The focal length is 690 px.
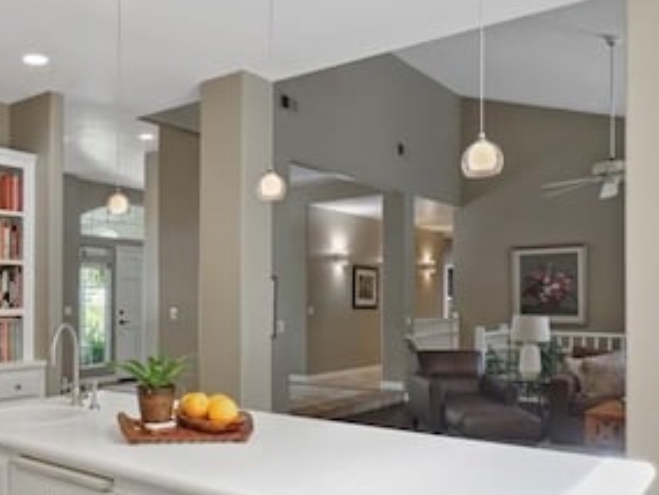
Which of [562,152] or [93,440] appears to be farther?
[562,152]

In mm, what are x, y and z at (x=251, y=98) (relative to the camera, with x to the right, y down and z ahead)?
(-530, -953, 4505)

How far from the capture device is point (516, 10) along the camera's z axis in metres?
3.77

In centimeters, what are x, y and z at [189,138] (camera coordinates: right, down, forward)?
(-138, -105, 657)

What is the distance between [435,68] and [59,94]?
512cm

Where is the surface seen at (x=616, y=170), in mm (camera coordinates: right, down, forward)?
(2367, -634, 6757)

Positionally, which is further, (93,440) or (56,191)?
(56,191)

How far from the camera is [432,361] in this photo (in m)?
6.57

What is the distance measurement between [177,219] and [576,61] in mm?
3946

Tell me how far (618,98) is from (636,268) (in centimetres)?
539

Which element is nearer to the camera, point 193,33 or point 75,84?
point 193,33

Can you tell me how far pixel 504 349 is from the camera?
26.6 feet

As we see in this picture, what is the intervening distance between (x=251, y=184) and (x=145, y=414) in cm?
246

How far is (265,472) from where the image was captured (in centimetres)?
173

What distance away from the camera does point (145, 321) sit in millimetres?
9514

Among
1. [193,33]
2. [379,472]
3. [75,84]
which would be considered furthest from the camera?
[75,84]

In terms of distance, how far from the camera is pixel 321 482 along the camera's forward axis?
5.51ft

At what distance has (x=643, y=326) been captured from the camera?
319 cm

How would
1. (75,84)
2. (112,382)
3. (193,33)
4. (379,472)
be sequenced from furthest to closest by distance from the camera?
(112,382)
(75,84)
(193,33)
(379,472)

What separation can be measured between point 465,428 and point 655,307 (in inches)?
112

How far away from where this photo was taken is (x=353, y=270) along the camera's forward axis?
11.8m

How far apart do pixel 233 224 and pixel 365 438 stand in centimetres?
238

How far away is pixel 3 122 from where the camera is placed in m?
4.81
